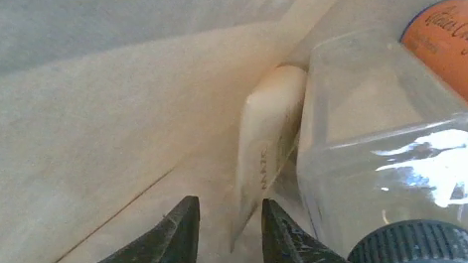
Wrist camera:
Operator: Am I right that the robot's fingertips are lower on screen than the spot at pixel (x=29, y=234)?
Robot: No.
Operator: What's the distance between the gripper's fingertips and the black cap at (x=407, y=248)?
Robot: About 7.5 centimetres straight-line.
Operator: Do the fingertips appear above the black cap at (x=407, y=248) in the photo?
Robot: Yes.
